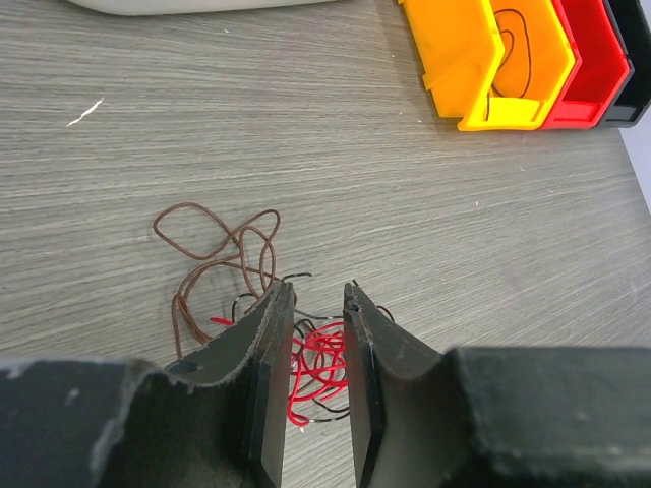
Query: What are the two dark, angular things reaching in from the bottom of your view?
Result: They are the fingers of your gripper.
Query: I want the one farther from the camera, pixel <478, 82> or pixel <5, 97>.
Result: The more distant is pixel <478, 82>.
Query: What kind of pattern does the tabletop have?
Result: Grey streaked wood grain
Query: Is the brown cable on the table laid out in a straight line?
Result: No, the brown cable is looped and curled on the table.
